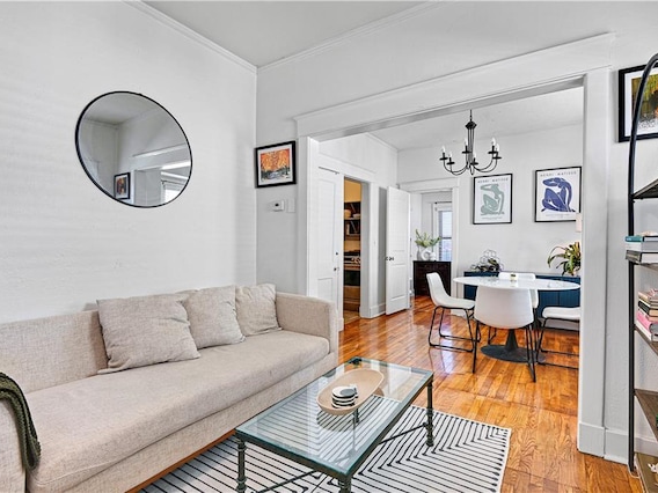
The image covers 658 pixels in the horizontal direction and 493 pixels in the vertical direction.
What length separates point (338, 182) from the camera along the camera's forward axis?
15.3 feet

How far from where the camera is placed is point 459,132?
5002 mm

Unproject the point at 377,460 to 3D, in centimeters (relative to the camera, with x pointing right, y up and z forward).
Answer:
(25, -111, 183)

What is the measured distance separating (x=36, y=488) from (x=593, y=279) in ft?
8.43

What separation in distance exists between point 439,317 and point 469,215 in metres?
1.64

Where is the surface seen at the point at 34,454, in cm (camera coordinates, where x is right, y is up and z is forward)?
(-95, -67, 115)

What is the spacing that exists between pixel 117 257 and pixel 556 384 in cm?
339

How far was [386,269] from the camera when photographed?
211 inches

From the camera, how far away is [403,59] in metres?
2.58

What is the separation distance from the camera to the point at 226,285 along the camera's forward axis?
309cm

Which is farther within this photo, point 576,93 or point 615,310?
point 576,93

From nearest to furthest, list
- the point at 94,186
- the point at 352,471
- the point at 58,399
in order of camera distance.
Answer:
the point at 352,471 → the point at 58,399 → the point at 94,186

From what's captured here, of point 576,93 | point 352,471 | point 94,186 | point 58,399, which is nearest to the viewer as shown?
point 352,471

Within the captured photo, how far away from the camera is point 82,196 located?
2.17m

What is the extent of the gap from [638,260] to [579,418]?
3.24ft

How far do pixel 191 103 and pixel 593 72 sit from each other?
8.89 ft

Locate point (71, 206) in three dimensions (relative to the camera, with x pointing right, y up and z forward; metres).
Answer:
(-1.53, 0.24, 2.11)

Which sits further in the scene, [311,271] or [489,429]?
[311,271]

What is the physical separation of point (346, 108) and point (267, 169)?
3.11ft

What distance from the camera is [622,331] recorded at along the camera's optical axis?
1860 mm

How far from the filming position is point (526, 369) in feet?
10.2

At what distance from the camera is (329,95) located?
9.67ft

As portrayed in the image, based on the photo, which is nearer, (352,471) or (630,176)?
(352,471)
